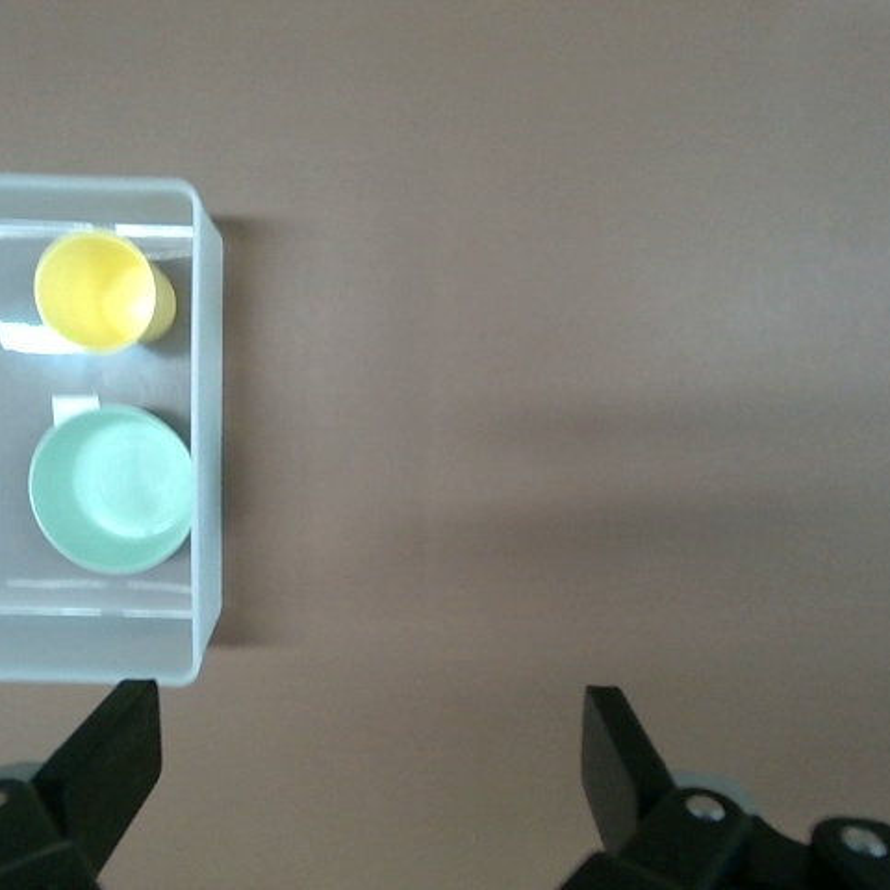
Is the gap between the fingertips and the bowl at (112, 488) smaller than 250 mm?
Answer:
No.
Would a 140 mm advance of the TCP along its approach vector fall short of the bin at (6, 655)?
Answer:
Yes.
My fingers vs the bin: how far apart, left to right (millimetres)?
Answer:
276 mm left, approximately.
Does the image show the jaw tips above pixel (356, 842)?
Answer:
Yes.
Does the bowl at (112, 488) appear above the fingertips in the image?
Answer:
Yes.
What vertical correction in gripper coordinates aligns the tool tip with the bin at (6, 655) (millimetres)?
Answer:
The gripper should go 106 mm down.
